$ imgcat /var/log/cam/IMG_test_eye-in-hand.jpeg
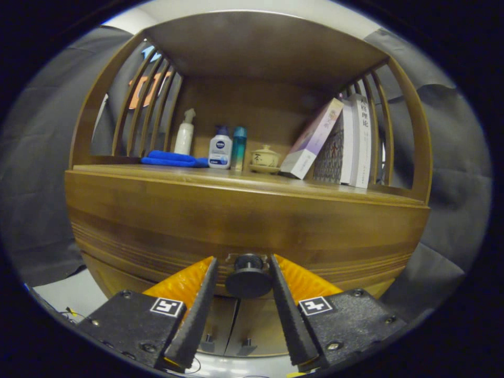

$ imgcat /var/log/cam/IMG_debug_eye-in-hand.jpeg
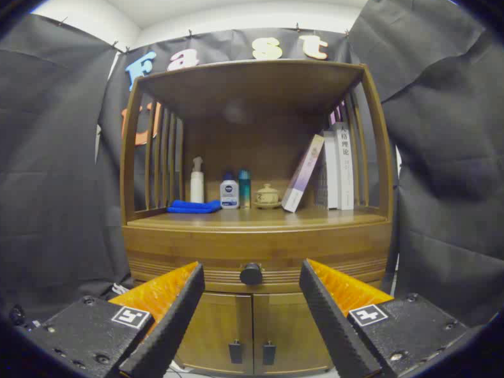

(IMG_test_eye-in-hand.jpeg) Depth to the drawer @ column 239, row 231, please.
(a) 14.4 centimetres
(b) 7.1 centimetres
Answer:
a
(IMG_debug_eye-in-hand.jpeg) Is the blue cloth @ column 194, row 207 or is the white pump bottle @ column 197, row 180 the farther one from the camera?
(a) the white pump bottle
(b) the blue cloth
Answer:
a
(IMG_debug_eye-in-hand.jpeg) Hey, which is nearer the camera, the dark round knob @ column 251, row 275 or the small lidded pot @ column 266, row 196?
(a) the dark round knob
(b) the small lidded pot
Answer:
a
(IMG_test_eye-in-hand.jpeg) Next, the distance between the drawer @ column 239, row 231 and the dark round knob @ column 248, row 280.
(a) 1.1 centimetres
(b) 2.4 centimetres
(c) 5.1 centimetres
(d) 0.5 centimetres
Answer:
c
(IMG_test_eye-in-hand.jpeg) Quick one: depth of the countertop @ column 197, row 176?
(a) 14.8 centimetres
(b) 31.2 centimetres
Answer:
a
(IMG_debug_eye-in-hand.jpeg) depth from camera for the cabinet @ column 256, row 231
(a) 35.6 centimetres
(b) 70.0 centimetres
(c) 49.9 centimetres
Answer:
a
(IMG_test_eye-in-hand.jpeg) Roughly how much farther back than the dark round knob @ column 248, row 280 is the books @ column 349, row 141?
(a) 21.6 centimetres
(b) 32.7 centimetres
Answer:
a
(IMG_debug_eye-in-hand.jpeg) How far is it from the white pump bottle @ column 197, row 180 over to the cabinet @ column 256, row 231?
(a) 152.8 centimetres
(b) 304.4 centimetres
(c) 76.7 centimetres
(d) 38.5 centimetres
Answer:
d
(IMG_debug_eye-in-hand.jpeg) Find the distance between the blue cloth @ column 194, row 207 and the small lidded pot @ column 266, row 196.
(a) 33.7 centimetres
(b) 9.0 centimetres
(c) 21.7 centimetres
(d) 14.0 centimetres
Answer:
c
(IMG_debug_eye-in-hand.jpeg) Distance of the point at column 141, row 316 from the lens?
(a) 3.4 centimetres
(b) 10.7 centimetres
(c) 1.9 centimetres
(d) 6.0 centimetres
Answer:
d
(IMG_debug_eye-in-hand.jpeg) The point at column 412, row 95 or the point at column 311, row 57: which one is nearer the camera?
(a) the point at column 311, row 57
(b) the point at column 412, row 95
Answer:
b
